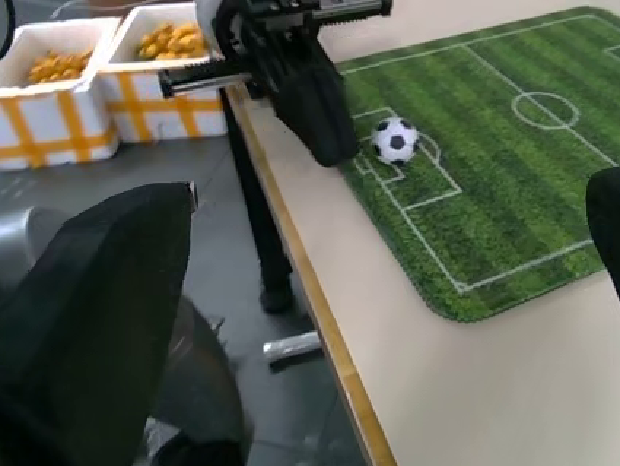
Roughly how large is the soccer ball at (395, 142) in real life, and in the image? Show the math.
Real size ≈ 2.2 cm
Edges: (395, 117), (395, 164)
Apparent size = 164 - 117 = 47 px
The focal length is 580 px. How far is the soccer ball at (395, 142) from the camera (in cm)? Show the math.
Distance = focal length × real size / apparent size = 580 × 2.2 / 47 = 27.1 cm
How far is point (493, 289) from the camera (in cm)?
21.1
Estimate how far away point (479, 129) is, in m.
0.296
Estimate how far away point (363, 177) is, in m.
0.269
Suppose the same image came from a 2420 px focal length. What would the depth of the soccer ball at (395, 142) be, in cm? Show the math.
Distance = focal length × real size / apparent size = 2420 × 2.2 / 47 = 113.3 cm
